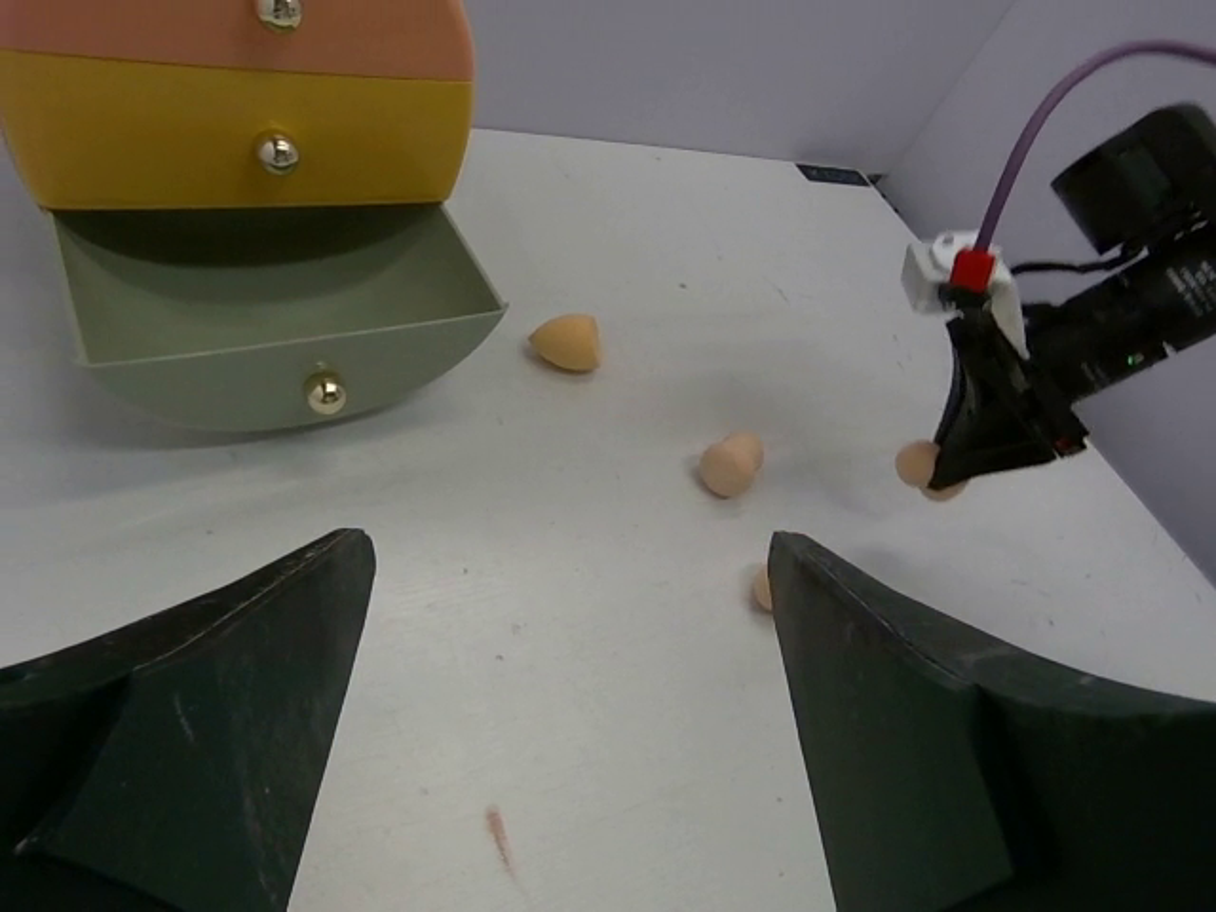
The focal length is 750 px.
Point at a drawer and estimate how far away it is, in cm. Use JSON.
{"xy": [103, 133], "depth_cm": 35.0}
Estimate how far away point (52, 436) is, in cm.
40.0
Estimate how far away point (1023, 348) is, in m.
0.42
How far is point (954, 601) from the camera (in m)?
0.55
